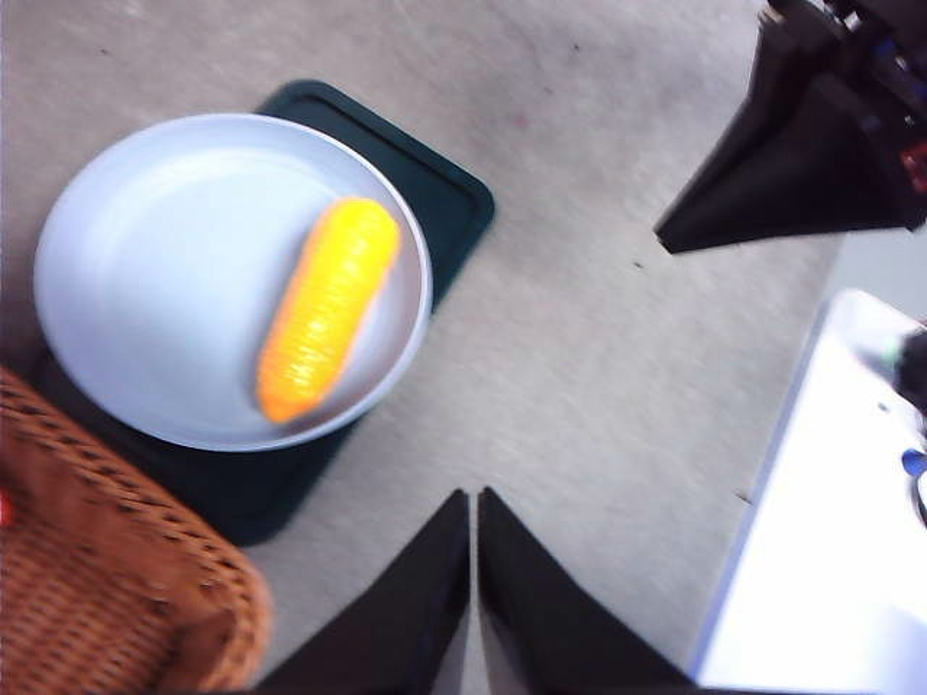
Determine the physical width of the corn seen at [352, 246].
4.4 cm
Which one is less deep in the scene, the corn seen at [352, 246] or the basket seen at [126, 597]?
The basket
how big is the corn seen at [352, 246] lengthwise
13.5 cm
